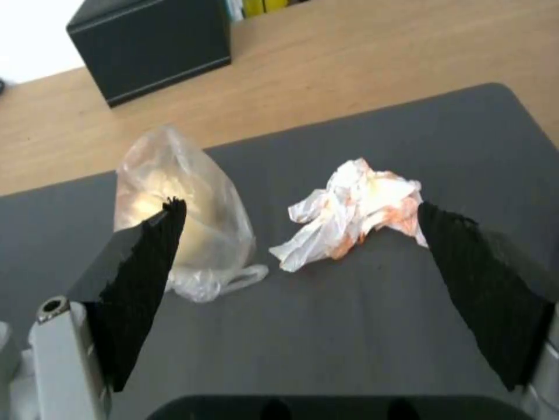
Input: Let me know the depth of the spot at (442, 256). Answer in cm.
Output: 10.5 cm.
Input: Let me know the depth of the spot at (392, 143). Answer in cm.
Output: 27.5 cm.
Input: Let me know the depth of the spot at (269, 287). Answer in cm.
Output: 21.9 cm.
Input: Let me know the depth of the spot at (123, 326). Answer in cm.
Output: 7.7 cm.
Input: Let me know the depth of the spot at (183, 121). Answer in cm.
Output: 36.7 cm.
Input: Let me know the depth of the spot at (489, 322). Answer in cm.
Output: 8.3 cm.
